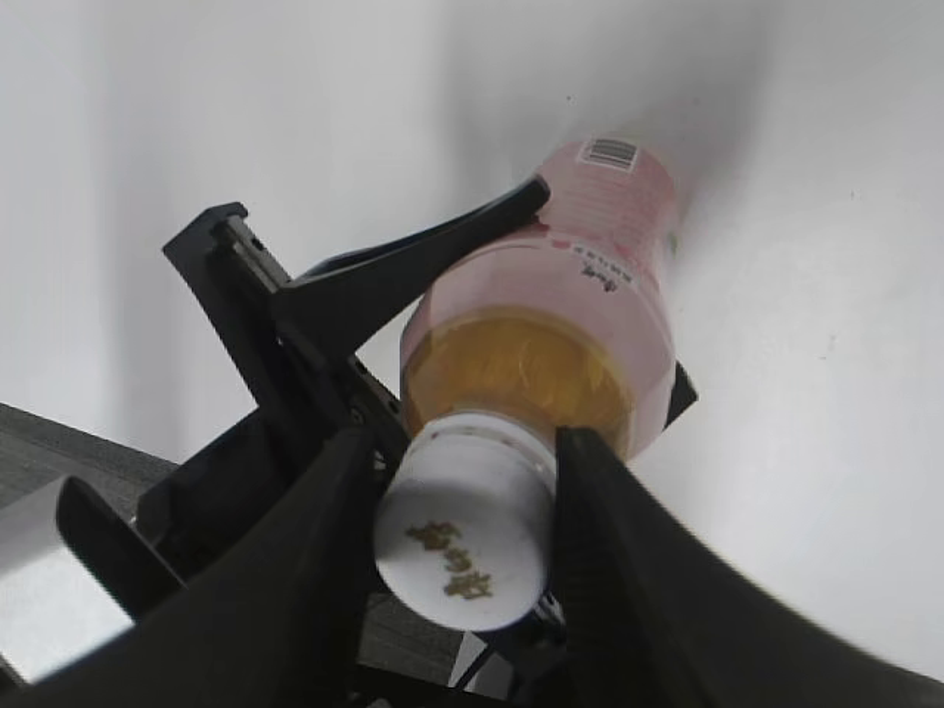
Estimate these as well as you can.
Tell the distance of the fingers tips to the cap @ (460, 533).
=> 1.3 cm
